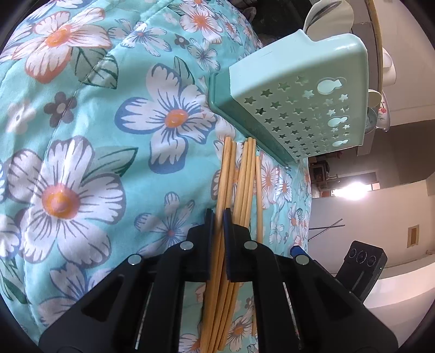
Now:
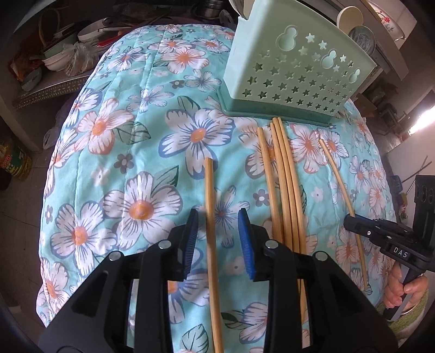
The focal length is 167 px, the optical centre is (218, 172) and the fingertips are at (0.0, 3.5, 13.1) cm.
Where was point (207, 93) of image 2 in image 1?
[203, 72]
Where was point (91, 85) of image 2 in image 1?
out of view
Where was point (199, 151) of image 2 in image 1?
[172, 139]
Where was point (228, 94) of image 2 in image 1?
[227, 89]
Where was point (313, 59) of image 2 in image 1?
[328, 112]
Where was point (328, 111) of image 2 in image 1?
[295, 155]
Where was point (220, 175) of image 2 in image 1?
[183, 183]
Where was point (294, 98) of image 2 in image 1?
[280, 131]
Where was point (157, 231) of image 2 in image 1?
[80, 244]
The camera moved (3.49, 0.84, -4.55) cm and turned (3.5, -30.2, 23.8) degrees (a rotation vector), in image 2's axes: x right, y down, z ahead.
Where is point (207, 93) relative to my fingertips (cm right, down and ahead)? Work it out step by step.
Same point in image 1: (203, 72)
Lens distortion: too large to triangulate
Depth by eye: about 18.0 cm
Right of the camera: about -1.3 cm
Down from the camera: about -9.4 cm
From the fingertips = (right, down, depth) - fingertips = (-1.3, -9.4, 18.0) - (0.0, 3.5, 13.1) = (-1.3, -12.9, 4.9) cm
Between the fingers? no
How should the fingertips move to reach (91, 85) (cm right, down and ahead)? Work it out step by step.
Same point in image 1: out of view, so can't triangulate
Depth by eye: about 15.2 cm
Right of the camera: about -17.0 cm
Down from the camera: about -11.6 cm
From the fingertips = (right, down, depth) - fingertips = (-17.0, -11.6, 15.2) - (0.0, 3.5, 13.1) = (-17.0, -15.1, 2.1) cm
Between the fingers? no
